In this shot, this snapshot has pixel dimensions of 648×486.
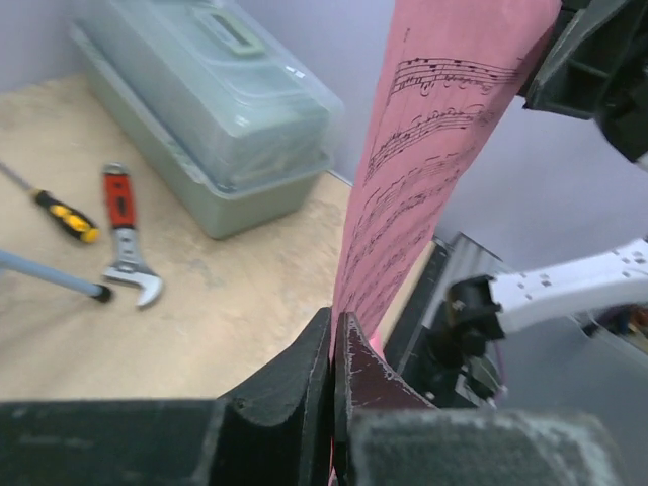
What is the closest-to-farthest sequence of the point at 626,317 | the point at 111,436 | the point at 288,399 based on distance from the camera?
1. the point at 111,436
2. the point at 288,399
3. the point at 626,317

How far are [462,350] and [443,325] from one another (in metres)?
0.046

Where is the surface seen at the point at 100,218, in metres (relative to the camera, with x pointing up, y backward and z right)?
(0.034, -0.620, -0.303)

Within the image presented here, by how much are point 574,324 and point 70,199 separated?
868mm

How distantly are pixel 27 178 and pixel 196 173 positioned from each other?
0.795 feet

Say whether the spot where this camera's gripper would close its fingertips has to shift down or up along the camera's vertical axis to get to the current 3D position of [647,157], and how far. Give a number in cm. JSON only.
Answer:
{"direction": "up", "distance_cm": 9.6}

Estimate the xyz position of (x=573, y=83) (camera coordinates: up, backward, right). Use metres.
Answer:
(0.090, -0.234, 0.141)

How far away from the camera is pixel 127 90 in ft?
2.097

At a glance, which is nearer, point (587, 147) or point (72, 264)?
point (72, 264)

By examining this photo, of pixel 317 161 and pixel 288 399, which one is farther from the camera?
pixel 317 161

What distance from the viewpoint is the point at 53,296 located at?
0.529 m

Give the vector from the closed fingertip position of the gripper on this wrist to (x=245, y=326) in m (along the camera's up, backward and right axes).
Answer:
(-0.085, -0.434, -0.107)

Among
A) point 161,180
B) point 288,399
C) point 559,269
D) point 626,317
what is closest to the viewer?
point 288,399

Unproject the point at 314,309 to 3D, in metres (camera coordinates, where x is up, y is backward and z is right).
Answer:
(-0.096, -0.636, -0.012)

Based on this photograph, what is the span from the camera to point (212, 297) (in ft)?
1.956

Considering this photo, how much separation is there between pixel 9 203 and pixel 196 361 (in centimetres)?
32.2

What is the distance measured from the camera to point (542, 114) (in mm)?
657

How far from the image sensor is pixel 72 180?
0.646 meters

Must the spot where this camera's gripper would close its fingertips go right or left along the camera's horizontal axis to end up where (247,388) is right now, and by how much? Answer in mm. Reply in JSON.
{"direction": "left", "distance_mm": 19}

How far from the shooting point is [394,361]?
0.622m

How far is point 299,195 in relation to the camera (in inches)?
27.52

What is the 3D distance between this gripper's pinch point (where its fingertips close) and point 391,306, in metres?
0.555

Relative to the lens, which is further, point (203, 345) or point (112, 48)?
point (112, 48)

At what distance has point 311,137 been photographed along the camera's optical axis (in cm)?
62.0

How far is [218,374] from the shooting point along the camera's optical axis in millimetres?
531

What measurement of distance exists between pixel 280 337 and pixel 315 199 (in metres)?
0.291

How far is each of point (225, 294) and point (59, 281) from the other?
0.197 m
